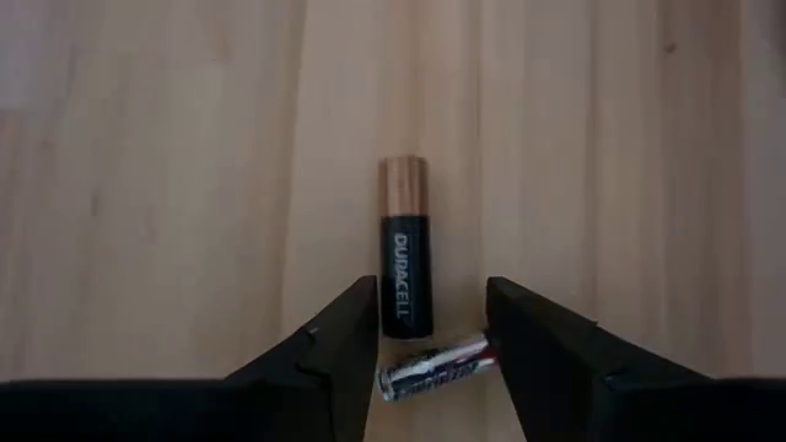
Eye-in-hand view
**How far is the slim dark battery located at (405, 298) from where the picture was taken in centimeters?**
10.0

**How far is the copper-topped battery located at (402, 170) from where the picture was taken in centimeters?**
10.8

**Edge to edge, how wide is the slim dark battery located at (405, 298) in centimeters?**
1.2

